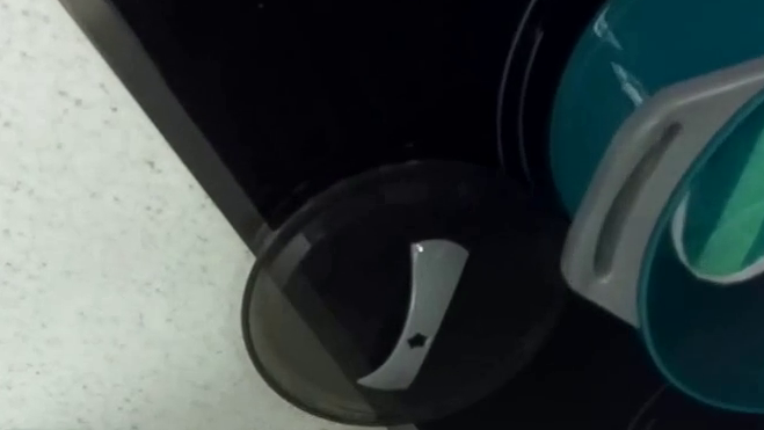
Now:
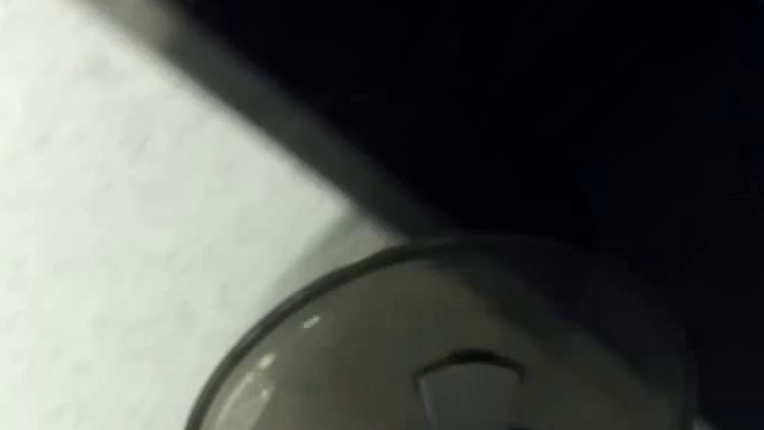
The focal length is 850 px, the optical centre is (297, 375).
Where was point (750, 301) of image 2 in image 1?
[485, 395]
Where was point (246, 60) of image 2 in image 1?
[234, 192]
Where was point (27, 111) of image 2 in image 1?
[88, 183]
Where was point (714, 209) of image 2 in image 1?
[475, 337]
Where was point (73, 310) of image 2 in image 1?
[65, 305]
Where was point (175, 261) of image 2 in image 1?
[145, 290]
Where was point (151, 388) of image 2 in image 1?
[96, 366]
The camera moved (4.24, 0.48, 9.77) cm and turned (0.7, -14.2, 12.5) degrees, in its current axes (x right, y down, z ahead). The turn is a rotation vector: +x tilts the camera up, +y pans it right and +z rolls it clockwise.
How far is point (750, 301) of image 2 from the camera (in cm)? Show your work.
In image 1: (485, 395)
Lens distortion: small
Corrected for the turn = (485, 395) rotated by (-0.7, 14.2, -12.5) degrees = (723, 338)
Disparity in y = 338 - 301 = 37 px
Pixels from centre = 338 - 375 = -37 px
Depth = (focal length * move down - pixels from centre * move ahead) / disparity = (850 * 0.48 - (-37) * 9.77) / 37 = (408 - (-361.49)) / 37 = 769.49 / 37 = 20.8 cm
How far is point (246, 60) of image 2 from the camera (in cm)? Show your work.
In image 1: (234, 192)
Lens distortion: small
Corrected for the turn = (234, 192) rotated by (-0.7, 14.2, -12.5) degrees = (407, 197)
Disparity in x = 407 - 246 = 161 px
Pixels from centre = 407 - 297 = 110 px
Depth = (focal length * move right - pixels from centre * move ahead) / disparity = (850 * 4.24 - 110 * 9.77) / 161 = (3604 - 1074.7) / 161 = 2529.3 / 161 = 15.7 cm
